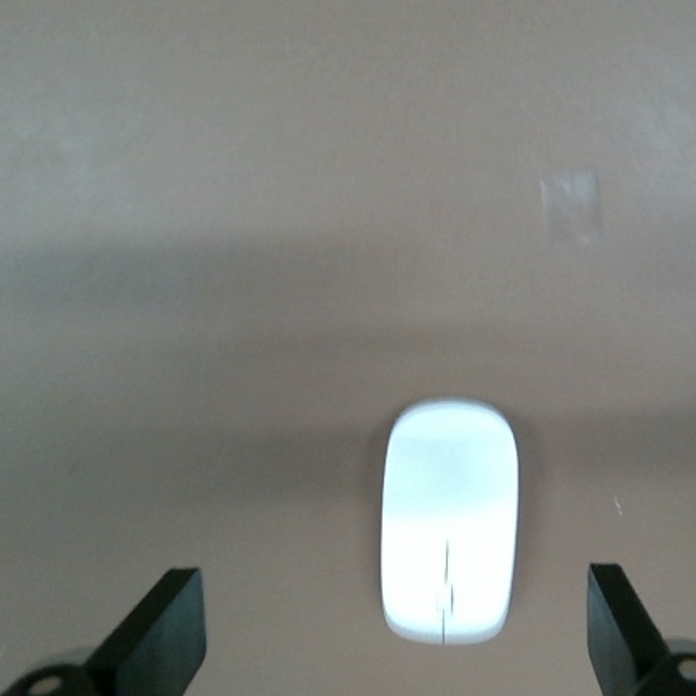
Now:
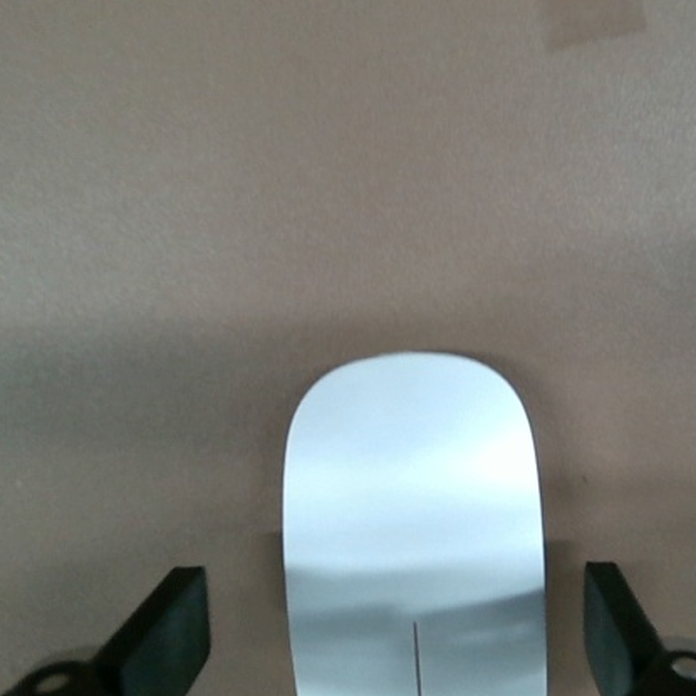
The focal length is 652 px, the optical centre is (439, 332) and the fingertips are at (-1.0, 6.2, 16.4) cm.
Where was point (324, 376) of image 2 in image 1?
[405, 411]
